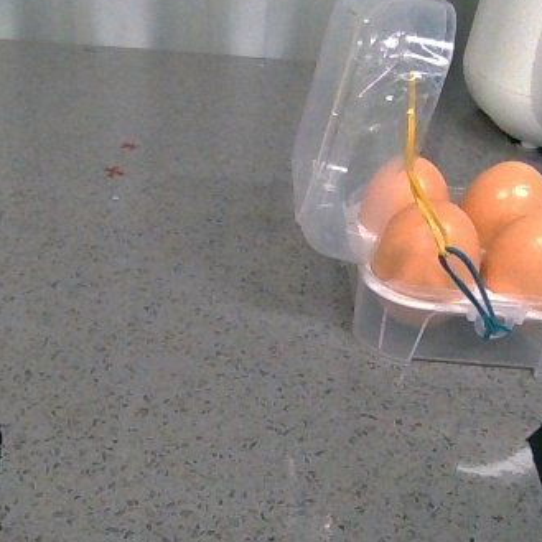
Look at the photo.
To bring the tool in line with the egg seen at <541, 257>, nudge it right.
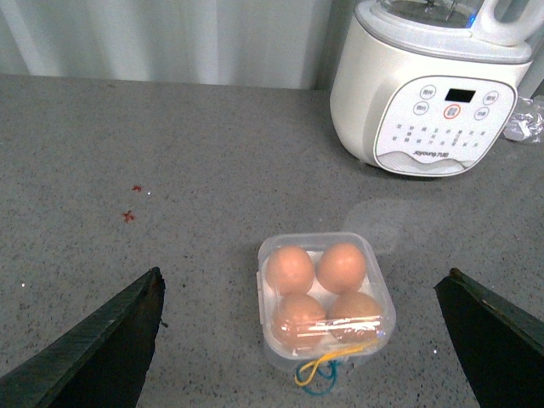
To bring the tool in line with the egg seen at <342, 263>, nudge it right.
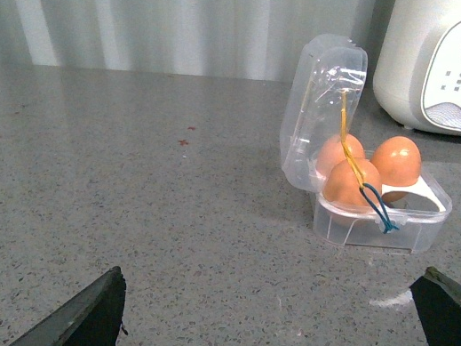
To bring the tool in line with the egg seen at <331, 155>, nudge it right.
